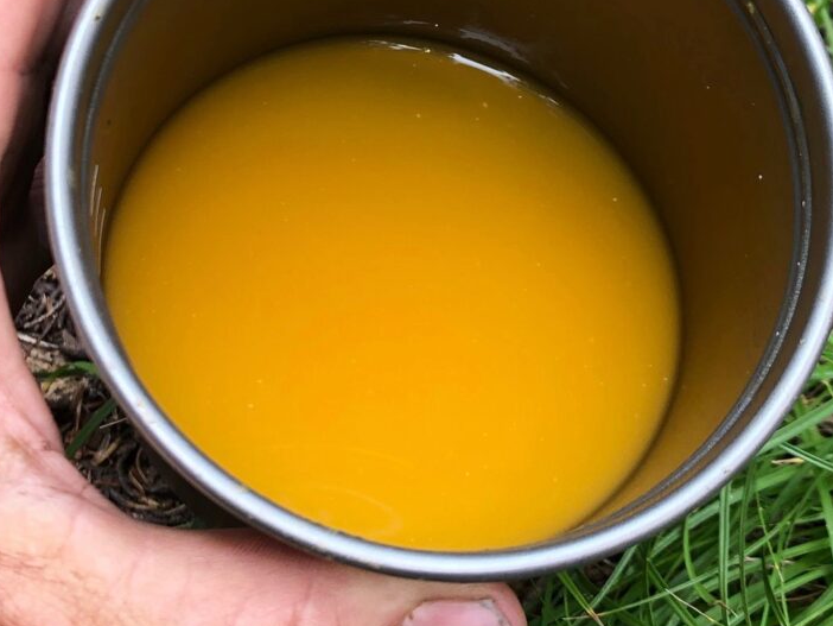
the cup rim @ (x=294, y=522) depth value (millimetres): 244
